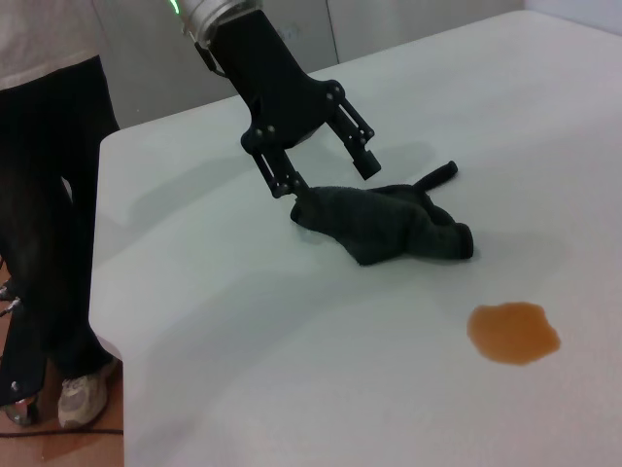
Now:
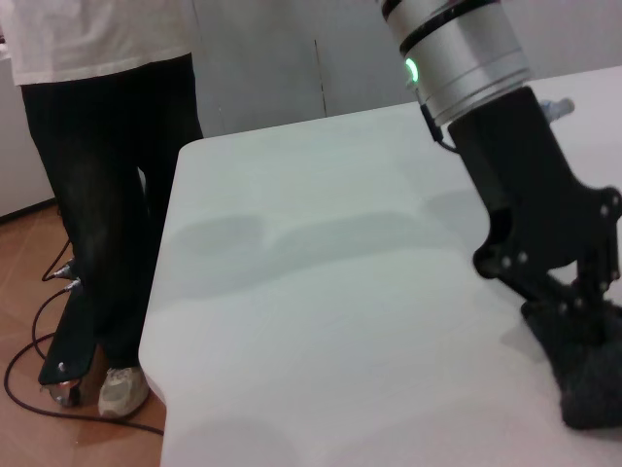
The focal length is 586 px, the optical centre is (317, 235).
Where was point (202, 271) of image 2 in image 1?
[138, 245]
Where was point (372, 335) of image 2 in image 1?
[297, 270]
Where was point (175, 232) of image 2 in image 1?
[107, 215]
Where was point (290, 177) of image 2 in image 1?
[209, 153]
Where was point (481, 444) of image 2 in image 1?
[392, 334]
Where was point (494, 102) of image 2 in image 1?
moved
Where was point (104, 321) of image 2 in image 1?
[51, 334]
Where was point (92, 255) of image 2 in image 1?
[28, 270]
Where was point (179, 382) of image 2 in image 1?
[129, 337]
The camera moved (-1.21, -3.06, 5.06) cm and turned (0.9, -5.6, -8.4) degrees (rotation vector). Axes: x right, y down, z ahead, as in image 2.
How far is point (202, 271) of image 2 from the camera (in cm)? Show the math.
Match in image 1: (138, 245)
Lens distortion: small
Without the rotation = (138, 245) rotated by (-0.9, 5.6, 8.4) degrees = (199, 232)
Disparity in y = 232 − 271 = -39 px
Pixels from centre = 232 − 235 = -3 px
Depth = (focal length × move down − pixels from centre × move ahead) ÷ disparity = (586 × (-3.06) − (-3) × 5.06) ÷ (-39) = (-1793.16 − (-15.18)) ÷ (-39) = -1777.98 ÷ (-39) = 45.6 cm
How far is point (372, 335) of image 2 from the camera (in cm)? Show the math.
Match in image 1: (297, 270)
Lens distortion: small
Without the rotation = (297, 270) rotated by (-0.9, 5.6, 8.4) degrees = (349, 280)
Disparity in y = 280 − 335 = -55 px
Pixels from centre = 280 − 235 = 45 px
Depth = (focal length × move down − pixels from centre × move ahead) ÷ disparity = (586 × (-3.06) − 45 × 5.06) ÷ (-55) = (-1793.16 − 227.7) ÷ (-55) = -2020.86 ÷ (-55) = 36.7 cm
